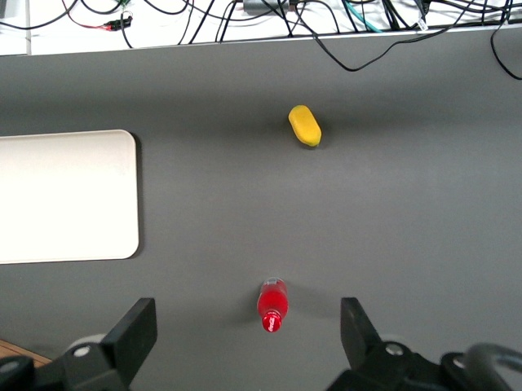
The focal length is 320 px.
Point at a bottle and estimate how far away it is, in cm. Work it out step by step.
Position in the image: (272, 303)
Edge pixels: (257, 305), (288, 305)
Apparent span = 288 - 257 = 31 px
Real span: about 5.3 cm
Depth = focal length * real span / apparent span = 320 * 5.3 / 31 = 54.7 cm
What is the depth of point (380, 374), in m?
0.082
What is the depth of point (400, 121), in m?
0.646
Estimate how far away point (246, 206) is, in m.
0.644
